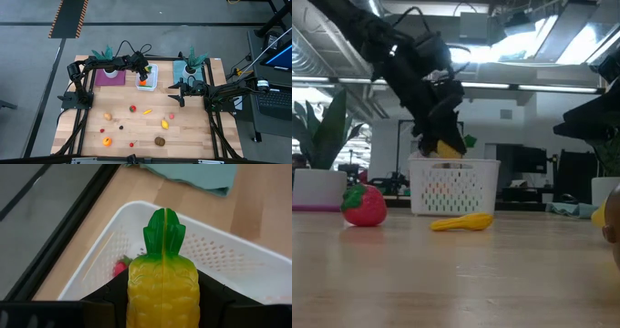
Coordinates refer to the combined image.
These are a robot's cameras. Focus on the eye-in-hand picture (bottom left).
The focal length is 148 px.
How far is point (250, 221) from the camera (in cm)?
25.5
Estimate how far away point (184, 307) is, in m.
0.06
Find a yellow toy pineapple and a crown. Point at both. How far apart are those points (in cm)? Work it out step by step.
Yellow toy pineapple: pixel (163, 287), depth ≈ 6.5 cm
Crown: pixel (164, 232), depth ≈ 7.7 cm
Difference across the image ≈ 2.5 cm
Depth difference = 7.7 - 6.5 = 1.2 cm
Total distance = sqrt(difference across the image^2 + depth difference^2) = sqrt(2.5^2 + 1.2^2) = 2.8 cm
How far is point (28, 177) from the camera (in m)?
1.33
